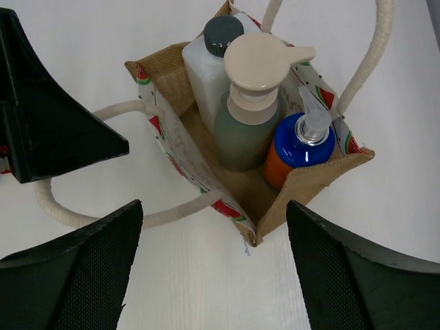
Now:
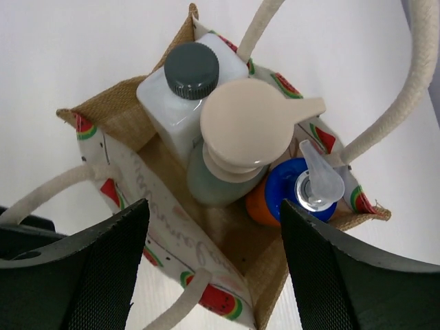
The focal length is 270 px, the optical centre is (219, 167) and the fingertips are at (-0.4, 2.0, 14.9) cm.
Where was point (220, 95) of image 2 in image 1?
[239, 41]
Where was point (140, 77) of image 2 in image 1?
[186, 42]
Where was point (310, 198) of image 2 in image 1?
[306, 133]
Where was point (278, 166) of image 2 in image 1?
[286, 118]
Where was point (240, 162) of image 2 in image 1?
[251, 87]
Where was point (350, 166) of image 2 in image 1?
[344, 116]
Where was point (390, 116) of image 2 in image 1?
[365, 61]
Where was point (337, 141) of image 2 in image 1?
[336, 97]
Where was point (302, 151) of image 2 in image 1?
[302, 96]
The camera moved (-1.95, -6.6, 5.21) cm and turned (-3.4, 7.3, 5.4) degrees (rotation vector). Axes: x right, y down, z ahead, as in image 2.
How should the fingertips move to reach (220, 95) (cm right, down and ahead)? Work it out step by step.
Same point in image 1: (239, 41)
Lens distortion: small
With the camera's turn undone = (239, 41) rotated by (3.4, -7.3, -5.4) degrees = (192, 21)
Disparity in y = 21 - 95 = -74 px
Pixels from centre = 21 - 167 = -146 px
Depth = (focal length × move down - pixels from centre × move ahead) / disparity = (270 × (-6.6) - (-146) × 5.21) / (-74) = (-1782 - (-760.66)) / (-74) = -1021.34 / (-74) = 13.8 cm
Right of the camera = (x - centre x) × depth / focal length = (220 - 219) × 13.8 / 270 = 0.1 cm
Down from the camera = (y - centre y) × depth / focal length = (95 - 167) × 13.8 / 270 = -3.7 cm
From the fingertips = (right, down, depth) - fingertips = (0.1, -3.7, 13.8) - (-0.4, 2.0, 14.9) = (0.5, -5.7, -1.1) cm
Is that point where the fingertips would close? no
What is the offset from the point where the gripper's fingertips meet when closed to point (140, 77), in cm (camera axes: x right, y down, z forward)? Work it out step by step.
Same point in image 1: (186, 42)
Lens distortion: small
With the camera's turn undone = (186, 42) rotated by (3.4, -7.3, -5.4) degrees = (136, 24)
Disparity in y = 24 - 77 = -53 px
Pixels from centre = 24 - 167 = -143 px
Depth = (focal length × move down - pixels from centre × move ahead) / disparity = (270 × (-6.6) - (-143) × 5.21) / (-53) = (-1782 - (-745.03)) / (-53) = -1036.97 / (-53) = 19.6 cm
Right of the camera = (x - centre x) × depth / focal length = (140 - 219) × 19.6 / 270 = -5.7 cm
Down from the camera = (y - centre y) × depth / focal length = (77 - 167) × 19.6 / 270 = -6.5 cm
From the fingertips = (right, down, depth) - fingertips = (-5.7, -6.5, 19.6) - (-0.4, 2.0, 14.9) = (-5.3, -8.5, 4.7) cm
Is that point where the fingertips would close? no
